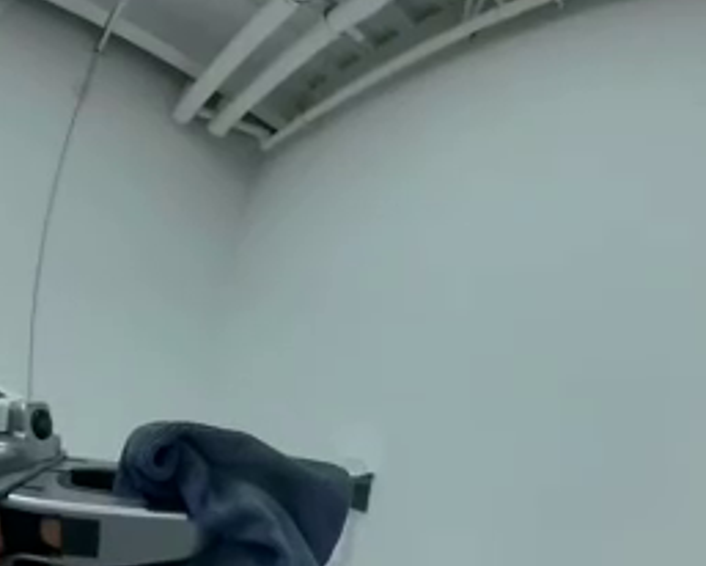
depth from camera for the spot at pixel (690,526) Roughly 442 millimeters from the viewpoint.
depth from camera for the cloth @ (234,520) Roughly 174 millimeters from the viewpoint.
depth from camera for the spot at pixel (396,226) Roughly 1269 millimeters from the viewpoint.
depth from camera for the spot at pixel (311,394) Roughly 1269 millimeters from the viewpoint.
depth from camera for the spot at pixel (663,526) Roughly 473 millimeters from the viewpoint.
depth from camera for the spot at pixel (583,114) Roughly 941 millimeters from the viewpoint.
